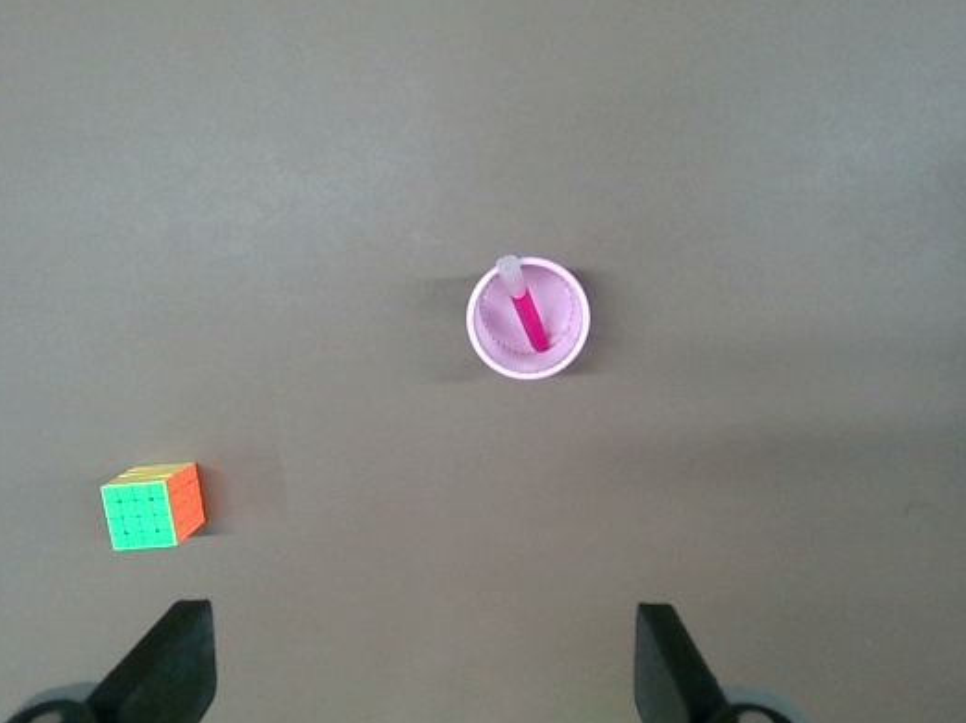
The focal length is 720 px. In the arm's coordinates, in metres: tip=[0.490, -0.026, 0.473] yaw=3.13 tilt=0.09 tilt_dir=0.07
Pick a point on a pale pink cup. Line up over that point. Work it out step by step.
Pale pink cup: at (563, 344)
Where the gripper would land: (508, 396)
Error right in the image: about 0.047 m
Error up in the image: about 0.047 m
Image right, in the arm's axes = (cos(yaw), sin(yaw)) = (cos(3.13), sin(3.13)) = (-1.000, 0.012)
Image up, in the arm's axes = (-sin(yaw), cos(yaw)) = (-0.012, -1.000)
Move = error right * image right + error up * image up = 0.047 * (-1.000, 0.012) + 0.047 * (-0.012, -1.000) = (-0.048, -0.046) m
Target = tip + move = (0.490, -0.026) + (-0.048, -0.046) = (0.442, -0.072) m
Distance to move = sqrt((-0.048)^2 + (-0.046)^2) = 0.066 m
Lined up already (within 0.02 m)? 0.066 >= 0.02, so no
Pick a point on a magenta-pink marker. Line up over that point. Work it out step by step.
Magenta-pink marker: at (524, 311)
Where the gripper would land: (508, 396)
Error right in the image: about 0.016 m
Error up in the image: about 0.074 m
Image right, in the arm's axes = (cos(yaw), sin(yaw)) = (cos(3.13), sin(3.13)) = (-1.000, 0.012)
Image up, in the arm's axes = (-sin(yaw), cos(yaw)) = (-0.012, -1.000)
Move = error right * image right + error up * image up = 0.016 * (-1.000, 0.012) + 0.074 * (-0.012, -1.000) = (-0.017, -0.074) m
Target = tip + move = (0.490, -0.026) + (-0.017, -0.074) = (0.473, -0.100) m
Distance to move = sqrt((-0.017)^2 + (-0.074)^2) = 0.076 m
Lined up already (within 0.02 m)? 0.076 >= 0.02, so no
